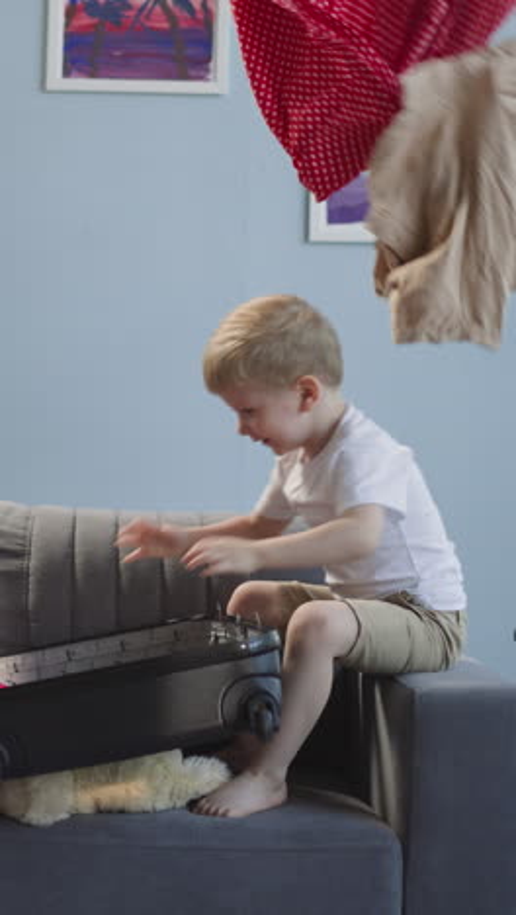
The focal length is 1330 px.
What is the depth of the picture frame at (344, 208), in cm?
277.1
